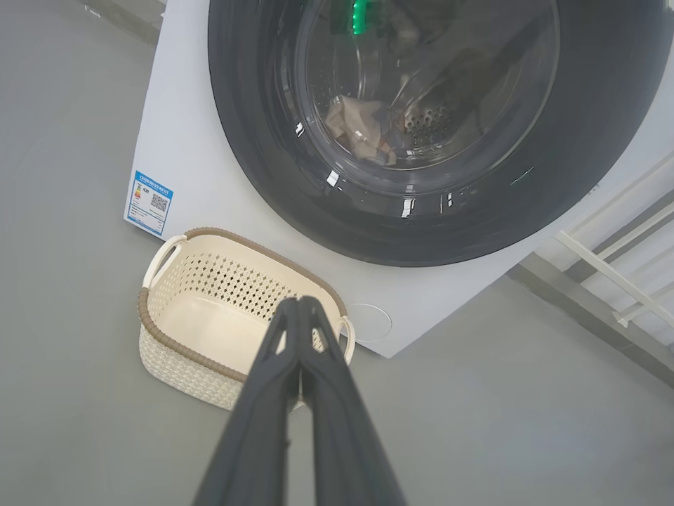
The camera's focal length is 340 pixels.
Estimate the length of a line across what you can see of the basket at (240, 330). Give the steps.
Actual size ~ 23.2 cm
Edges: (205, 401), (279, 255)
Size in the image = sqrt((279 - 205)**2 + (401 - 255)**2) = 164 px
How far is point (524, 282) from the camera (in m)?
1.373
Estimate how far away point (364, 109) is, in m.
0.496
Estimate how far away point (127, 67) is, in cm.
94.1
